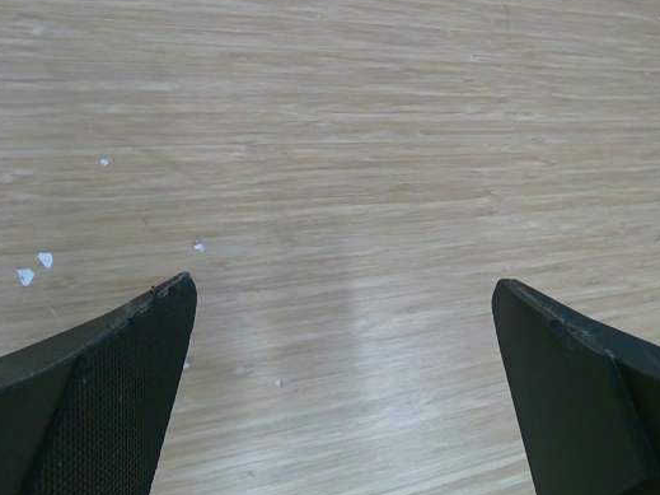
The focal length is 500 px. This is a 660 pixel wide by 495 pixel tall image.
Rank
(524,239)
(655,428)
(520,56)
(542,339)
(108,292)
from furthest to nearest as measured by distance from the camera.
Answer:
(520,56), (524,239), (108,292), (542,339), (655,428)

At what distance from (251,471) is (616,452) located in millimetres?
191

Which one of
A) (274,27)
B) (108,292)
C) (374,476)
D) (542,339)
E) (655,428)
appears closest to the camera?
(655,428)

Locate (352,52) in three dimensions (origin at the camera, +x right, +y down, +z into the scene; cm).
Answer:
(1.4, -11.4, 28.9)

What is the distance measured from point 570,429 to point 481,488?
198mm

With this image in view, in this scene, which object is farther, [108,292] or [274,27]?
[274,27]

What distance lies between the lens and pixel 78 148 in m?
0.239

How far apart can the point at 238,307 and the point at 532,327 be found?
6.31 inches

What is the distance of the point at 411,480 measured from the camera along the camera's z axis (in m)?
0.259

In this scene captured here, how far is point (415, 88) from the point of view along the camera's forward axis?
297mm

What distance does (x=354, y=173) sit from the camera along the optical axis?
0.277 m

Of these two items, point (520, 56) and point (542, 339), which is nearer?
point (542, 339)

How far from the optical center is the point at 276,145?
267mm

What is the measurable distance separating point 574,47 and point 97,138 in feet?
1.035

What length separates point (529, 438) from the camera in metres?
0.121

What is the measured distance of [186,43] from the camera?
261mm

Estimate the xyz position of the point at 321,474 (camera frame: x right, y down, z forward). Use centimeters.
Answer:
(-0.4, 11.0, 24.7)

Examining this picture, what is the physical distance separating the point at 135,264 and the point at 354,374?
120mm

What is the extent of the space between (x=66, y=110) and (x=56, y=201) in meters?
0.045

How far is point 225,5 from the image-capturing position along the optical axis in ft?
0.889

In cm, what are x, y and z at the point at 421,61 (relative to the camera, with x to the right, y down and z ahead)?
(5.7, -11.5, 30.1)

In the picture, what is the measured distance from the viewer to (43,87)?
0.239 meters
